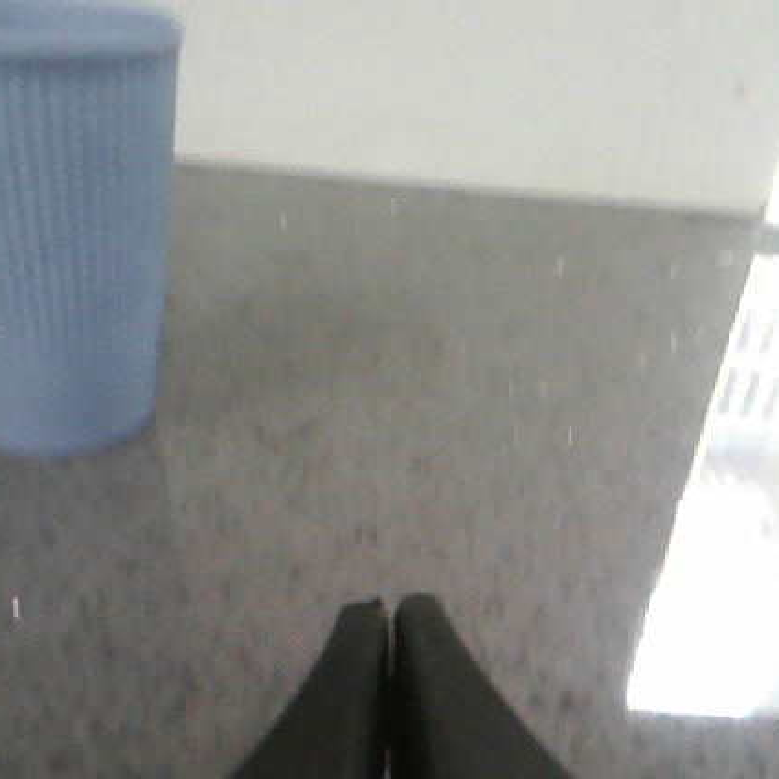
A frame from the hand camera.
Check the wrist cam and decide if the hand goes up or down to aim at the light blue ribbed cup. Tell me briefly.
Answer: Up, in the image.
how far ahead along the gripper direction is the light blue ribbed cup
(Unit: inches) Tell me briefly.
Answer: Estimated 4.7 in.
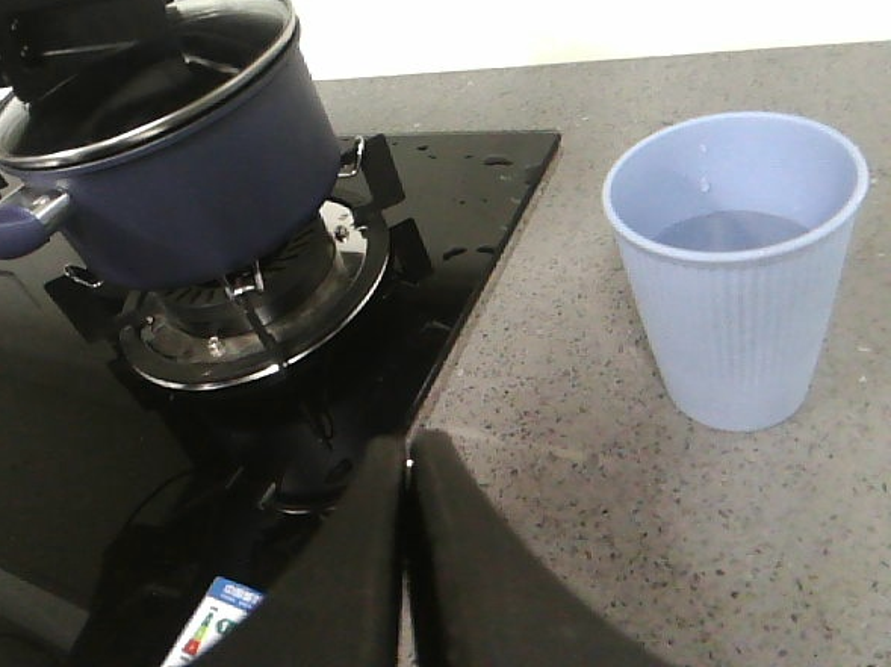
how far ahead along the gripper direction is the burner @ (227,333)
(Unit: inches) Tell me briefly.
Answer: Estimated 11.4 in.
